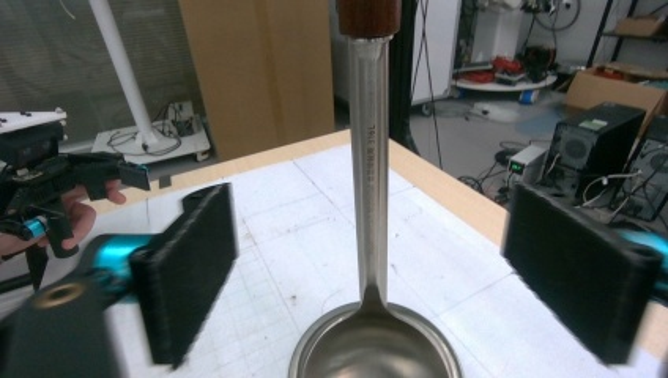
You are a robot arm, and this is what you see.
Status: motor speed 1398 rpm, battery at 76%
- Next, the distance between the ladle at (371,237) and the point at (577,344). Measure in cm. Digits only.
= 24.3
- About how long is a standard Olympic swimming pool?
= 50 metres
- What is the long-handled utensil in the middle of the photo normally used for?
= Serving soup or other liquids
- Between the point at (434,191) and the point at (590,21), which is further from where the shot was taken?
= point at (590,21)
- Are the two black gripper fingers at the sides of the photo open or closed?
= The gripper fingers are open, with a wide gap between them.
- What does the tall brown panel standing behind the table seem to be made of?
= It seems to be made of cardboard.
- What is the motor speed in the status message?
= 1398 rpm
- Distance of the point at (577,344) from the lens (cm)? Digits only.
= 30.0
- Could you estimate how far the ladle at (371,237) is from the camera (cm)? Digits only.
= 20.1
